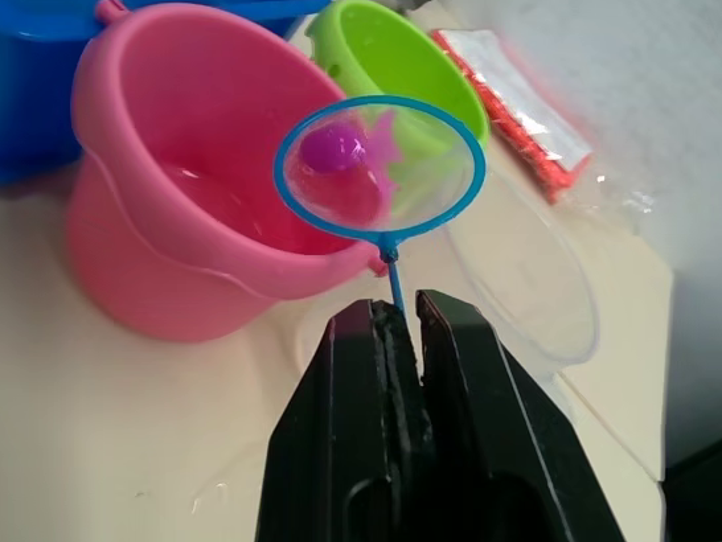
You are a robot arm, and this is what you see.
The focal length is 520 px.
From where the picture was taken, the pink fish near [336, 148] is about 0.19 m away.
Comparing the surface at [320, 118] and the surface at [589, 230], the smaller distance from the camera belongs to the surface at [320, 118].
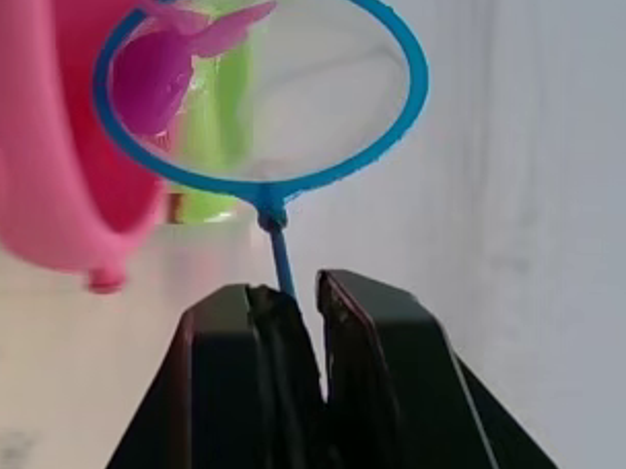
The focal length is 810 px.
From where the picture was taken, the pink fish near [159, 68] is about 0.16 m away.
Comparing the surface at [36, 171] and the surface at [301, 9], the smaller distance from the camera belongs to the surface at [36, 171].
